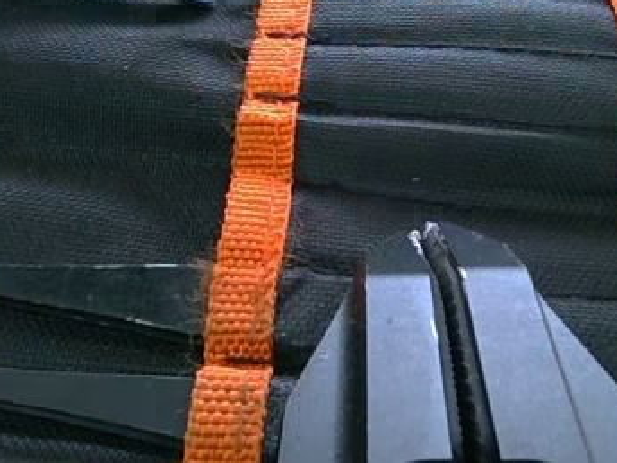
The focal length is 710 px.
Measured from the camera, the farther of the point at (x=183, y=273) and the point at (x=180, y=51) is the point at (x=180, y=51).
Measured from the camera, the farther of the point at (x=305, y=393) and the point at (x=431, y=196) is the point at (x=431, y=196).
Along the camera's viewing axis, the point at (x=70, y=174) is 0.118 m out.
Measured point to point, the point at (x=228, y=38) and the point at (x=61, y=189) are 0.040 m apart.
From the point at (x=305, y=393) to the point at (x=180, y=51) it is 0.080 m.
